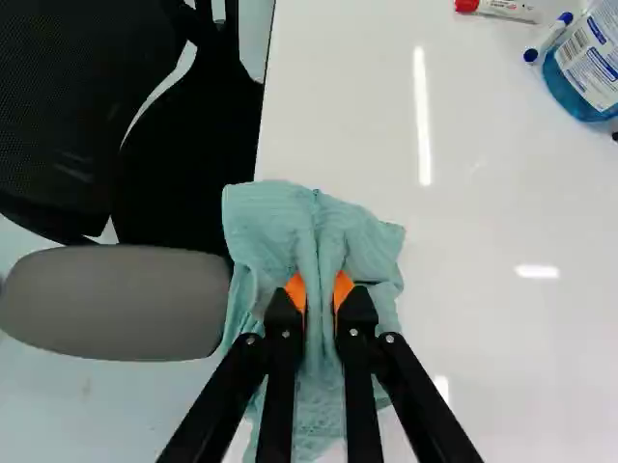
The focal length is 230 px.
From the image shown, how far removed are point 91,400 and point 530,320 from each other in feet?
4.42

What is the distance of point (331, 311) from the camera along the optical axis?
0.13 metres

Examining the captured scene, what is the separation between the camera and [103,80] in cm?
36.6

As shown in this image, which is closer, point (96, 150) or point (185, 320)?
point (185, 320)

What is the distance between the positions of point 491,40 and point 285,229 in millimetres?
386

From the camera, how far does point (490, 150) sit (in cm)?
25.3

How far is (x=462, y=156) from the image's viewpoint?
250 millimetres

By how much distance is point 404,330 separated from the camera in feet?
0.67

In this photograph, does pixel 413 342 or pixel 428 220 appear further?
pixel 428 220

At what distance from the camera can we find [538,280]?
217 millimetres

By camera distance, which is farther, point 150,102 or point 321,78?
point 150,102

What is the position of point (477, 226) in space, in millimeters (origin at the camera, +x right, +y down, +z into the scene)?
(160, -15, 230)

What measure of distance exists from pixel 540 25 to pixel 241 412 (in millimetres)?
560

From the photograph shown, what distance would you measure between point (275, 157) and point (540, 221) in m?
0.28

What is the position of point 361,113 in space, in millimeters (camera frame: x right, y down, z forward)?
(50, -145, 263)

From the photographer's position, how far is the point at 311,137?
25.4 centimetres

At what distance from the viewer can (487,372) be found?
196 mm
